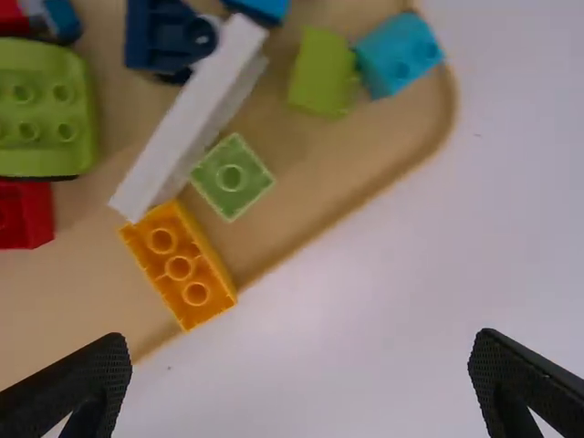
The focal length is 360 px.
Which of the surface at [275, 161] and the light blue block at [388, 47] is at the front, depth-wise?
the light blue block at [388, 47]
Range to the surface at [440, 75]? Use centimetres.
19.4 centimetres
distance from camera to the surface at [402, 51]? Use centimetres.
16.6 centimetres
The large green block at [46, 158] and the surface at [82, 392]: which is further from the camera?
the large green block at [46, 158]
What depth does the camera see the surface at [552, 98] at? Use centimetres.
21.2 centimetres
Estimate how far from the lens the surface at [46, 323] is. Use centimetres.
20.0 centimetres
